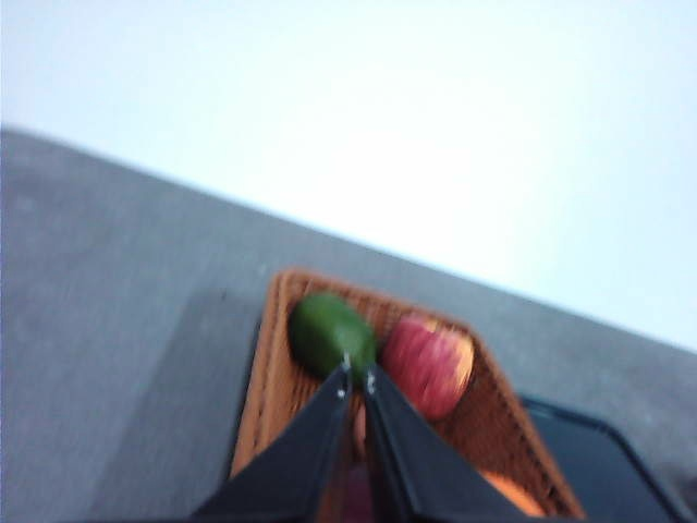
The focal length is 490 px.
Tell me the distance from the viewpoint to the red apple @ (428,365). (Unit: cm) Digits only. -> 36.3
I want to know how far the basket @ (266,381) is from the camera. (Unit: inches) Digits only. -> 11.0
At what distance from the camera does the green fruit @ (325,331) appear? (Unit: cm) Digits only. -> 37.4
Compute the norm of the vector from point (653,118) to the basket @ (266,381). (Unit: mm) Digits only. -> 725
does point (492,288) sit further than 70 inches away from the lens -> Nope
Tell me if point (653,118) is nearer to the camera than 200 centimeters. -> Yep
